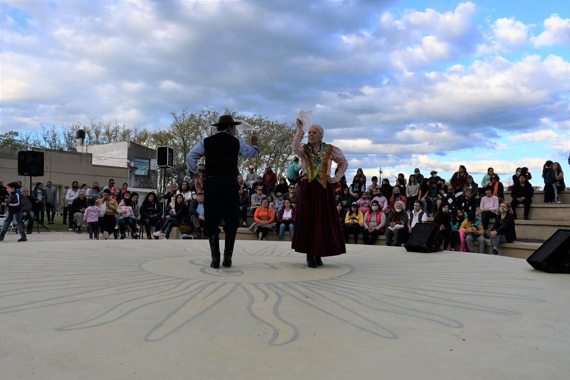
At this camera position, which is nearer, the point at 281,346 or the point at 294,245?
the point at 281,346

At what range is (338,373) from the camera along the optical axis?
188 cm

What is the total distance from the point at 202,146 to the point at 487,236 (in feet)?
23.0

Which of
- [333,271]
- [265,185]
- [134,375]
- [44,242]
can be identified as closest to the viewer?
[134,375]

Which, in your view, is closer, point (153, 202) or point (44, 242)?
point (44, 242)

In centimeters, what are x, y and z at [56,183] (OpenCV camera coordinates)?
(-1817, -55, 3216)

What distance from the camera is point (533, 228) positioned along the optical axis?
9125 millimetres

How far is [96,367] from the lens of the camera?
1884mm

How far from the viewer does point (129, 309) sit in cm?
276

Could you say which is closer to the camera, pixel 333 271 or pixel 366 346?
pixel 366 346

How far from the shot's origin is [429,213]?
10.6m

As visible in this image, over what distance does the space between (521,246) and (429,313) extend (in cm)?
579

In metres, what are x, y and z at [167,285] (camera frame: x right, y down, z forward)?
(-1.00, 0.82, 3.46)

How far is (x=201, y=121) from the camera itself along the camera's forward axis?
3036 centimetres

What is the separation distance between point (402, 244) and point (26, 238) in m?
9.19

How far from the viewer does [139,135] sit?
44.7 meters

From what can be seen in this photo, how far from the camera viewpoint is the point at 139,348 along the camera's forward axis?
2.10 meters

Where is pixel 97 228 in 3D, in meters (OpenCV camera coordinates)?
(-4.81, 0.98, 10.41)

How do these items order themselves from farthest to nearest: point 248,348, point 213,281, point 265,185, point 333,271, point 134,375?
point 265,185
point 333,271
point 213,281
point 248,348
point 134,375

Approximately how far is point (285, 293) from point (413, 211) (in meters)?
7.13

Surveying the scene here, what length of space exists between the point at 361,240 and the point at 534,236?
3.84 metres

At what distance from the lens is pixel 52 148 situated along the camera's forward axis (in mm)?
42562

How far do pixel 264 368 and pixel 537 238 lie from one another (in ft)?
30.0
